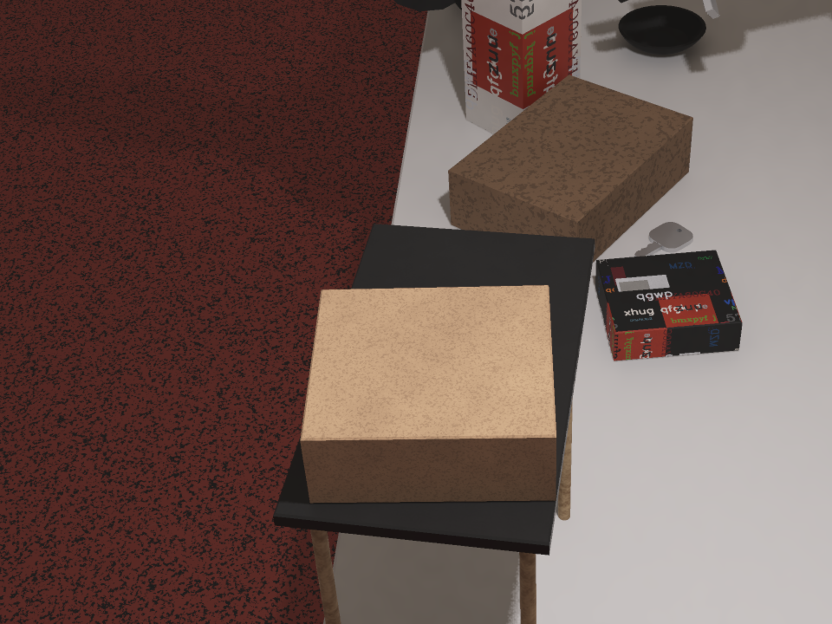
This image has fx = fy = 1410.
camera distance difference the bowl seen at x=662, y=29 vs the box seen at x=431, y=396	66.2 cm
d(the box seen at x=431, y=396, the spot at pixel x=653, y=6)	76.1 cm
the spot at pixel x=504, y=515 depth value	58.3 cm
